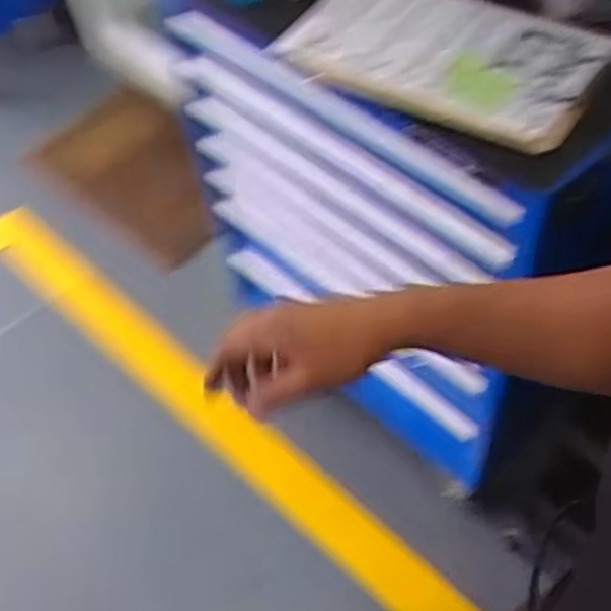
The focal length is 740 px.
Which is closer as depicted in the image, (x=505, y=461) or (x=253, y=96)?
(x=253, y=96)

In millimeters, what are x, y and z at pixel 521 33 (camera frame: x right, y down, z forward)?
(260, -327, 886)

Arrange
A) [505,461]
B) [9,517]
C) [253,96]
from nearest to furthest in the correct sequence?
[253,96] → [505,461] → [9,517]

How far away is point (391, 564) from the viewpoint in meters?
1.527

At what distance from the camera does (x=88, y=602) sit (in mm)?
1906

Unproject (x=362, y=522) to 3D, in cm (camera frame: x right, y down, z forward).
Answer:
(11.8, 45.0, 155.3)

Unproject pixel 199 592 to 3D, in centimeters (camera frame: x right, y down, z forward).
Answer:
(-27.9, 75.3, 197.3)

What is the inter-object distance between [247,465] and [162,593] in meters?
0.628

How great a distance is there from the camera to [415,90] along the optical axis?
83.1cm

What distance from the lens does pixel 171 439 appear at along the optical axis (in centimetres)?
198.6

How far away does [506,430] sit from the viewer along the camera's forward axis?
1444 millimetres

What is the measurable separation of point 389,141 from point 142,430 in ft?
4.356

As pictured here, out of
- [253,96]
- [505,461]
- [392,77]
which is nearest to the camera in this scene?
[392,77]

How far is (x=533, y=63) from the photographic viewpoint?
2.808 feet

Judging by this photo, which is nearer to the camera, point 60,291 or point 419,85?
point 419,85

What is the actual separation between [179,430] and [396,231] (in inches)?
45.60

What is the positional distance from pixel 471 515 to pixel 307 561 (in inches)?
26.48

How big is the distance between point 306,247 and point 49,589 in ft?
3.868

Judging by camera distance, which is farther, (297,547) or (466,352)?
(297,547)

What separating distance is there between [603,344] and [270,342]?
0.244m

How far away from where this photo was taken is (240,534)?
79.64 inches

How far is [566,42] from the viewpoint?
86.7 centimetres

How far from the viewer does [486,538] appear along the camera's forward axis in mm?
1505
